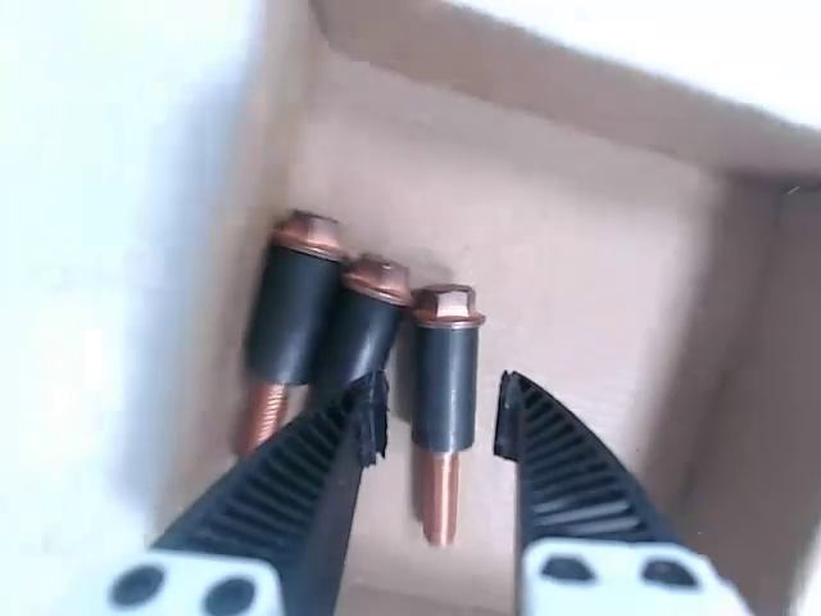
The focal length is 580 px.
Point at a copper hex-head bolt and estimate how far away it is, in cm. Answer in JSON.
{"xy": [445, 315], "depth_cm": 15.7}
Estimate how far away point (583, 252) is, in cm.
17.9
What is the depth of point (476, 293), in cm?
17.6
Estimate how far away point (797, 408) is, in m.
0.163
